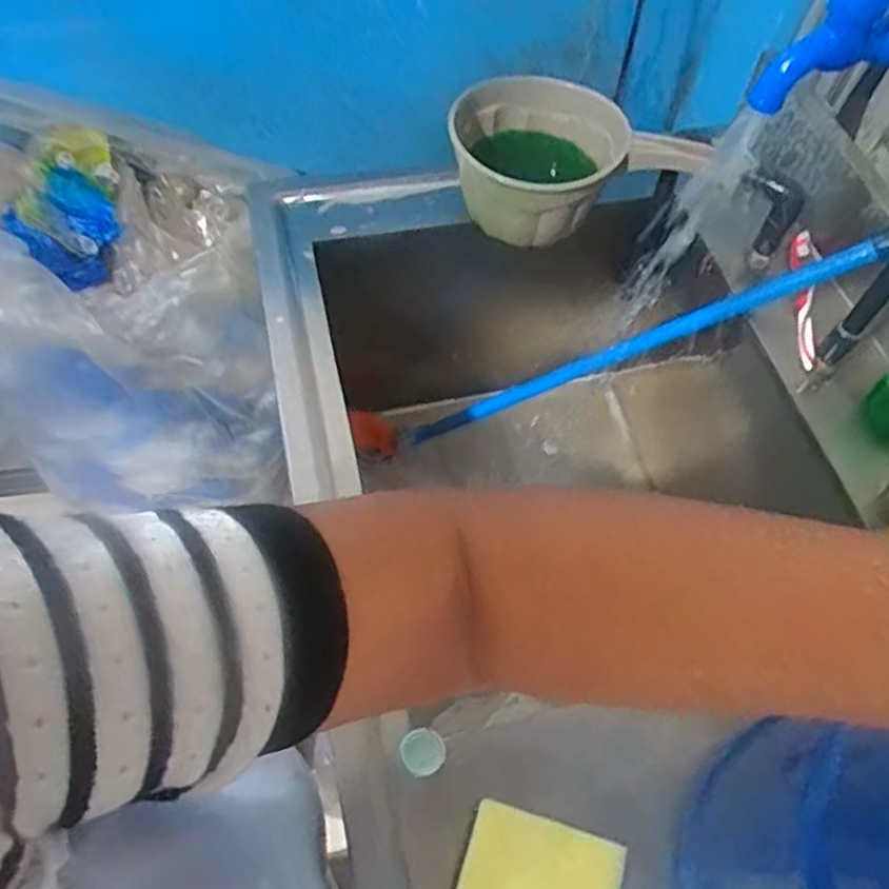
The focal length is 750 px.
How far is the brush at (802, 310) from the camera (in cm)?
78.8
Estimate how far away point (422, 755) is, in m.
0.54
